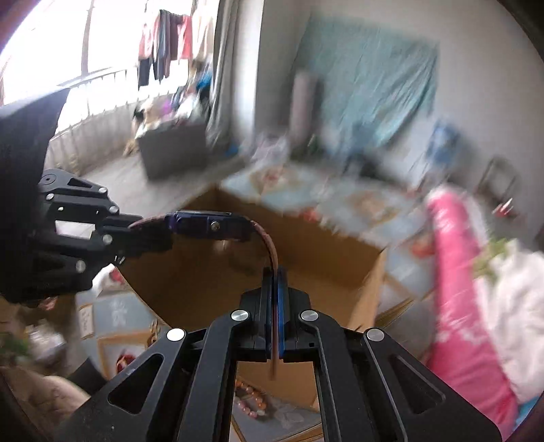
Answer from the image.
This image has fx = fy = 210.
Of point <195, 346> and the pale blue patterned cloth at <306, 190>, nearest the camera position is point <195, 346>.
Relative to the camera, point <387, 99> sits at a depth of 136.5cm.
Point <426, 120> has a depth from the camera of 125.8cm.
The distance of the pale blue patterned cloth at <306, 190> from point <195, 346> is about 48.1cm.
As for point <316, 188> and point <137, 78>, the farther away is point <137, 78>.
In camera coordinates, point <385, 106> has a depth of 140.7cm.
